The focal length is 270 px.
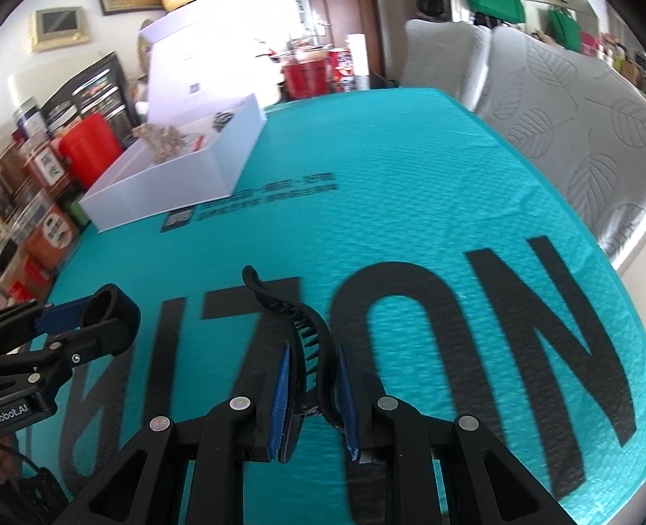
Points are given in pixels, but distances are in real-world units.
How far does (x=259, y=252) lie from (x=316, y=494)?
0.16 metres

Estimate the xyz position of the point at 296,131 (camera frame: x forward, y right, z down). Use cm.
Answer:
(33.5, -3.4, -18.0)

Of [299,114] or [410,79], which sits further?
[410,79]

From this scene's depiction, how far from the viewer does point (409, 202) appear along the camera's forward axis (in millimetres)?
208

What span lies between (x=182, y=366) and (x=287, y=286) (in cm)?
8.6

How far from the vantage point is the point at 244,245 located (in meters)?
0.20

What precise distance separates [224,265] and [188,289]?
34 mm

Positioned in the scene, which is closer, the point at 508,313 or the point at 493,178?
the point at 508,313

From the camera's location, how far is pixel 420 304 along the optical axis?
14.9 cm

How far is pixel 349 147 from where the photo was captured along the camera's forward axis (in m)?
0.28

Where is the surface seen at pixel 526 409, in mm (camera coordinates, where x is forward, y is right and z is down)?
(93, 106, 72)

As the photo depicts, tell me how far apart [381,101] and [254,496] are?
46.6 centimetres

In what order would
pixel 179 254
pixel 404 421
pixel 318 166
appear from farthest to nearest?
pixel 318 166, pixel 179 254, pixel 404 421

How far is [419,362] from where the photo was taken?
126 millimetres

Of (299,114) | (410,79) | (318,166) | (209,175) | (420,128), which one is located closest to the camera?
(209,175)

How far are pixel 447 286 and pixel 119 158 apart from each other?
1.514ft

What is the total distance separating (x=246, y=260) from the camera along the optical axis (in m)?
0.19

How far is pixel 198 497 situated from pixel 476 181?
27.8cm

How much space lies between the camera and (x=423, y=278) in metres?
0.16

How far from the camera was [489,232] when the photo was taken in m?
0.17

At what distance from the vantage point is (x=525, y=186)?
197 mm

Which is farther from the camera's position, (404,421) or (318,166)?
(318,166)

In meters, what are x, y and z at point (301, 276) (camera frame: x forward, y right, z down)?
(0.174, -0.014, 0.009)
